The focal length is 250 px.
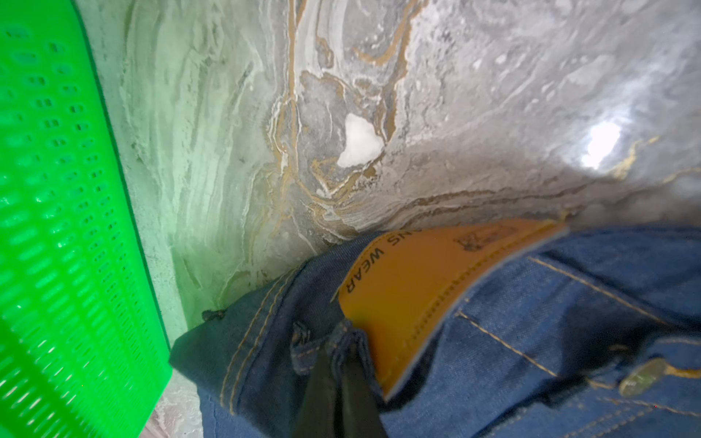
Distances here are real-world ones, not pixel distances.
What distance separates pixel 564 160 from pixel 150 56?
6.88 inches

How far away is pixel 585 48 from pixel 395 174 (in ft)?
0.218

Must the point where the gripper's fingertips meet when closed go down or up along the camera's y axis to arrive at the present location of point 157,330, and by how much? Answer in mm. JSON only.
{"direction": "down", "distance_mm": 38}

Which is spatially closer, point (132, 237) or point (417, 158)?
point (417, 158)

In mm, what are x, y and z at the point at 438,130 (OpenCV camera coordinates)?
(40, -31, 94)

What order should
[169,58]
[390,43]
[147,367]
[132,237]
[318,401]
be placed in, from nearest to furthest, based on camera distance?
[318,401] → [390,43] → [169,58] → [132,237] → [147,367]

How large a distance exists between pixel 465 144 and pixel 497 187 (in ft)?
0.070

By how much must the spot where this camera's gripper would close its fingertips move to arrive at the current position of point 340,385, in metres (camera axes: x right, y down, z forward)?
(0.003, -0.004, -0.023)

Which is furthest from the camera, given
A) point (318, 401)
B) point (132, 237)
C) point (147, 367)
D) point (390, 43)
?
point (147, 367)

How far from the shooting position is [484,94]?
0.085 meters

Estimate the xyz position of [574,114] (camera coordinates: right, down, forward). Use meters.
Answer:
(0.080, -0.031, 0.081)

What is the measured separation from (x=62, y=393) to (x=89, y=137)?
120 millimetres

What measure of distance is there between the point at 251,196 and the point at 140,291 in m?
0.116

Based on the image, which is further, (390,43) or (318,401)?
(390,43)

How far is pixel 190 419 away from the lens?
0.297m

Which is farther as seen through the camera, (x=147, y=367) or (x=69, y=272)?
(x=147, y=367)

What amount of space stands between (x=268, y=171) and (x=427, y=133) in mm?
74

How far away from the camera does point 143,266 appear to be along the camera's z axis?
176 mm

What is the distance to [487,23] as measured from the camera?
0.078 metres

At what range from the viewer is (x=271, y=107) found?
0.352 ft

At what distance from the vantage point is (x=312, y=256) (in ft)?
0.448

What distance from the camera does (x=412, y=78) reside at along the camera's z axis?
8.9 cm

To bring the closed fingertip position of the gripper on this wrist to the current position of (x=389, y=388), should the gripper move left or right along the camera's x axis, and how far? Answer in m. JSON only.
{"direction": "right", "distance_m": 0.019}

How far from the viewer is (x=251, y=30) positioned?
9.7cm

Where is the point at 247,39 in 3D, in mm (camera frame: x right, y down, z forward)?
(-34, -66, 98)

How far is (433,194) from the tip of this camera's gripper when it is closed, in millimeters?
74

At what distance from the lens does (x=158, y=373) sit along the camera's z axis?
0.211 m
